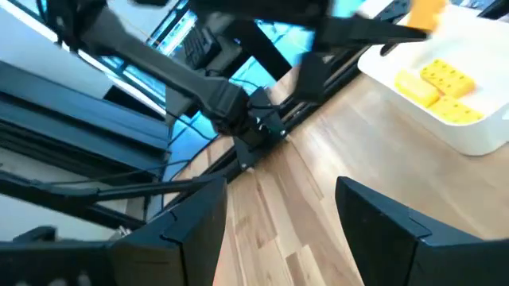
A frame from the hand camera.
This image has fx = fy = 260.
> Please say if the white tray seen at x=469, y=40 is on the left or right of the tool.
1. right 2. left
1.
> From what the wrist cam shows, up or down to be dead-on the small yellow-orange studded plastic brick seen at x=453, y=83?
1. down 2. up
2.
> Which way is the small yellow-orange studded plastic brick seen at x=453, y=83 from the gripper, left or right?
1. left 2. right
2.
